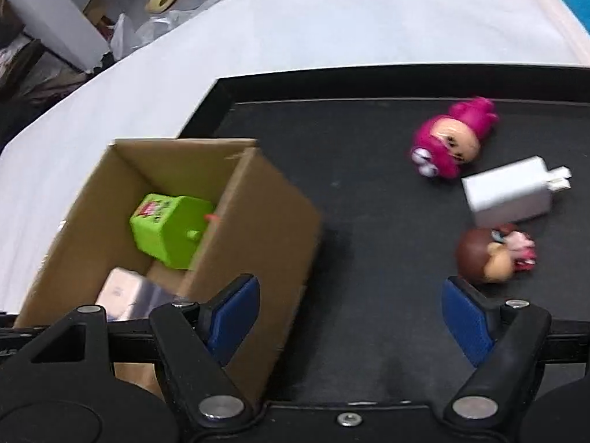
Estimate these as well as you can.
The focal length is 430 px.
<question>Hey, how wide's the pink figurine at pixel (x=447, y=140)?</question>
<answer>1.4 inches</answer>
<question>Which is further into the scene, the white charger at pixel (x=512, y=192) or the green cube toy at pixel (x=168, y=226)?</question>
<answer>The green cube toy</answer>
